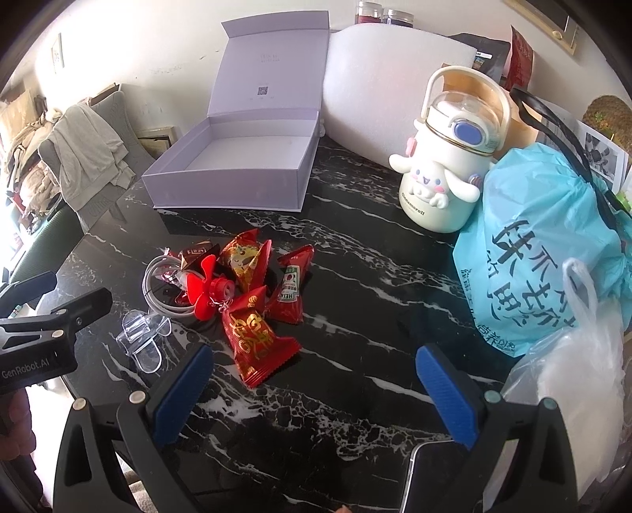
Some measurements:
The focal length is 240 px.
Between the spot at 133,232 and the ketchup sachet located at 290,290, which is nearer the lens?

The ketchup sachet located at 290,290

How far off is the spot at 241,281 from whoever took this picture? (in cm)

19.3 centimetres

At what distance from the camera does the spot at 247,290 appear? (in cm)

19.3 centimetres

